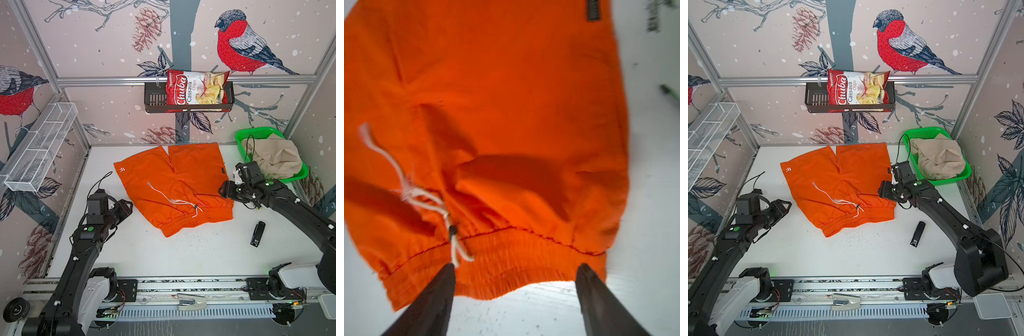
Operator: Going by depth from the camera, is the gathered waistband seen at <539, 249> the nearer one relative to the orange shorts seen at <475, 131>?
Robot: yep
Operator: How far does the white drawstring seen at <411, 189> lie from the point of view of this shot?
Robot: approximately 291 millimeters
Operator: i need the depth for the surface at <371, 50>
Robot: approximately 319 millimeters
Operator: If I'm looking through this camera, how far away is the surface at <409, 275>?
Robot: approximately 275 millimeters
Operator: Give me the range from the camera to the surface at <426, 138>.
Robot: approximately 271 millimeters
